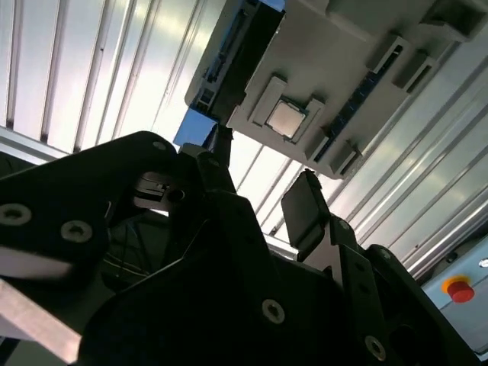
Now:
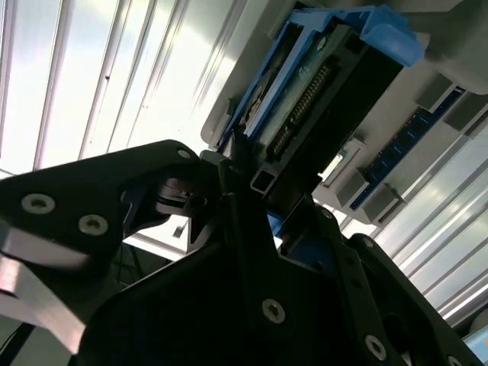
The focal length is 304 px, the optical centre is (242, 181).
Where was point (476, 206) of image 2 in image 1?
[428, 160]
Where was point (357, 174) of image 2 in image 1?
[320, 133]
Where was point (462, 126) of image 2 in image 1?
[403, 85]
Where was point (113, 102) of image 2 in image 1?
[108, 72]
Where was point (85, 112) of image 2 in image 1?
[83, 81]
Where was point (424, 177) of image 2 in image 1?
[381, 134]
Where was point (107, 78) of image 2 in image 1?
[102, 49]
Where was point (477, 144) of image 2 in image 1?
[424, 103]
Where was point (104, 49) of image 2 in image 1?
[97, 25]
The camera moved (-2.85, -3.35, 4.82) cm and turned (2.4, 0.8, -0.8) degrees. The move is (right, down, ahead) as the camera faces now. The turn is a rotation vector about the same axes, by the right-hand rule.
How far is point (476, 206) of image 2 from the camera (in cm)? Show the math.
In image 1: (428, 160)
Lens distortion: small
Without the rotation = (428, 160) rotated by (-2.4, -0.8, 0.8) degrees = (422, 175)
Shift in x = 422 - 476 = -54 px
Pixels from centre = 422 - 242 = 180 px
Depth = (focal length × move right - pixels from centre × move ahead) / shift = (304 × (-2.85) - 180 × 4.82) / (-54) = (-866.4 - 867.6) / (-54) = -1734 / (-54) = 32.1 cm
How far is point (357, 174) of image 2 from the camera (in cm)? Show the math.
In image 1: (320, 133)
Lens distortion: small
Without the rotation = (320, 133) rotated by (-2.4, -0.8, 0.8) degrees = (316, 147)
Shift in x = 316 - 357 = -41 px
Pixels from centre = 316 - 242 = 74 px
Depth = (focal length × move right - pixels from centre × move ahead) / shift = (304 × (-2.85) - 74 × 4.82) / (-41) = (-866.4 - 356.68) / (-41) = -1223.08 / (-41) = 29.8 cm
